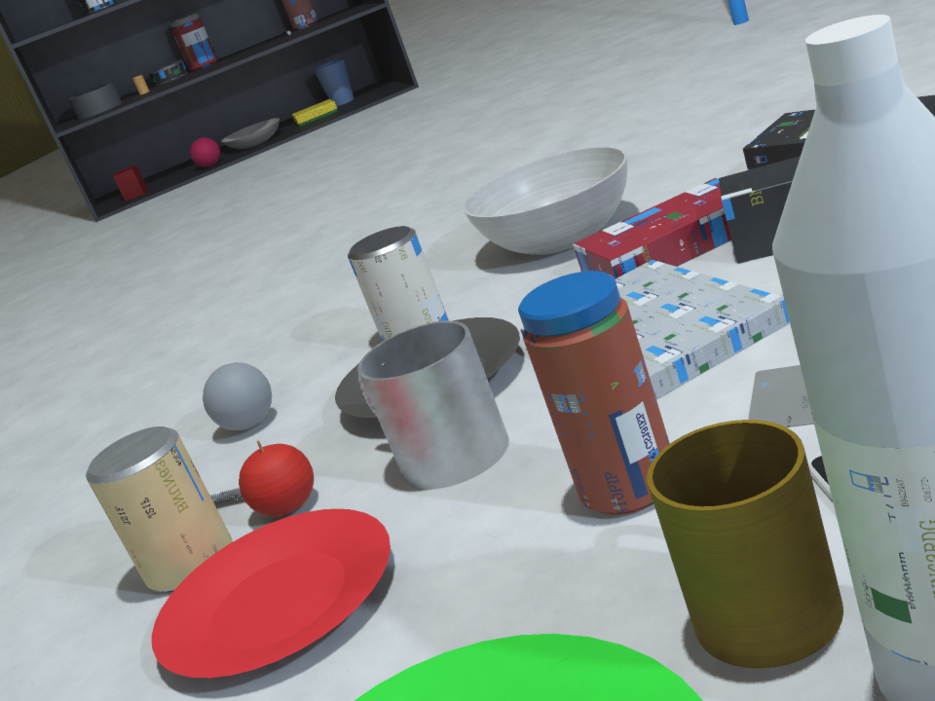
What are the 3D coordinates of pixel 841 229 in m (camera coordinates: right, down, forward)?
(0.139, -0.045, 0.402)

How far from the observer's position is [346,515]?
0.820m

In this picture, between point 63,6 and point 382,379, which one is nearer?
point 382,379

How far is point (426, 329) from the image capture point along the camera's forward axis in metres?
0.879

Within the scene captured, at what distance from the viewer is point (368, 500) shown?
0.860 meters

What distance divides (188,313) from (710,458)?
41.54 inches

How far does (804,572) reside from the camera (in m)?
0.542

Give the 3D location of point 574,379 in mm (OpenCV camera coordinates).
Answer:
(67, 18, 680)

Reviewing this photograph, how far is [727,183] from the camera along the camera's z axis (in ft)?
3.404

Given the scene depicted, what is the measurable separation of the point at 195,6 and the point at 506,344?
1922mm

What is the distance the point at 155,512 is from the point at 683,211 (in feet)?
1.959

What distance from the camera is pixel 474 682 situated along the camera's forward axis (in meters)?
0.608

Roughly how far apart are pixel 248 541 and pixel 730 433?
0.410 m

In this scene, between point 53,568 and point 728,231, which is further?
point 728,231

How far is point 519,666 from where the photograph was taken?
23.80 inches

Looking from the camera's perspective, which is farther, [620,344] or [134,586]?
[134,586]

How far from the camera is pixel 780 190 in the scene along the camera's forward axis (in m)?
0.991
